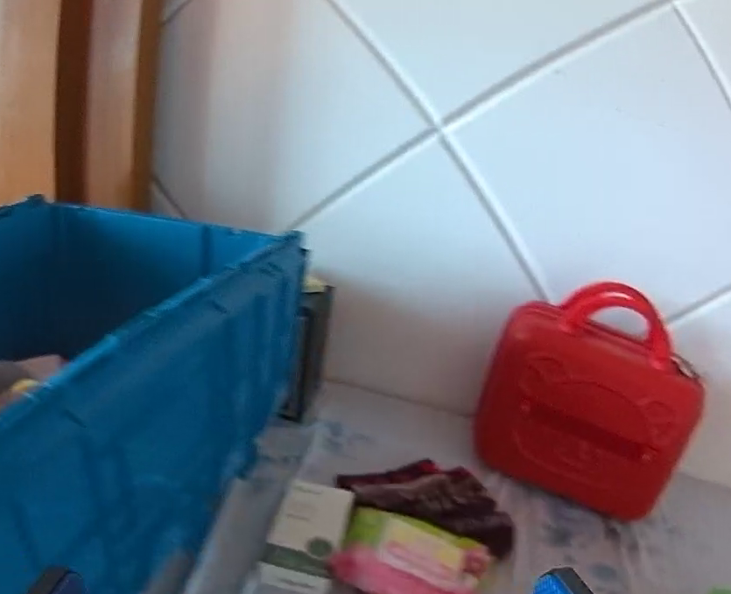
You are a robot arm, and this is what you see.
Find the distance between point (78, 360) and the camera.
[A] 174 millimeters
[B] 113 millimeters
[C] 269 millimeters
C
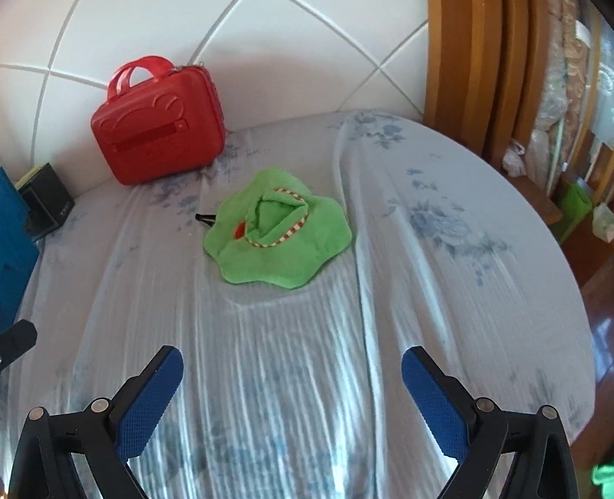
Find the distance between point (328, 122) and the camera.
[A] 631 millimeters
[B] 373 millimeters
A
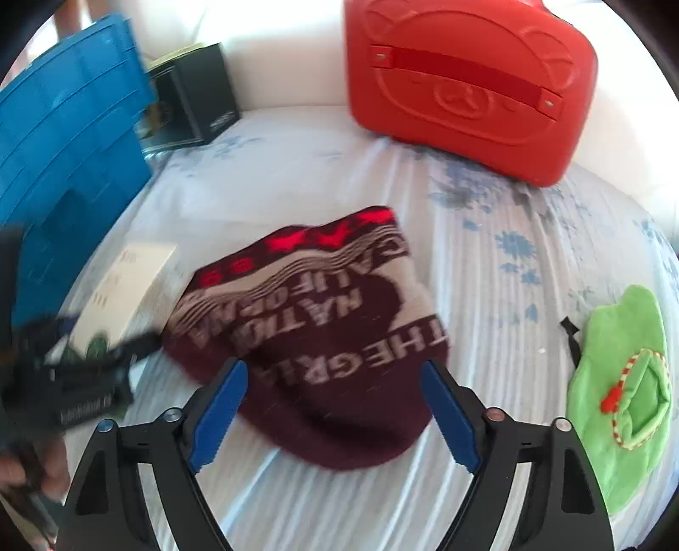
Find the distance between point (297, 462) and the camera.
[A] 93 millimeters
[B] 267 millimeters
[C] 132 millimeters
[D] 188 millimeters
C
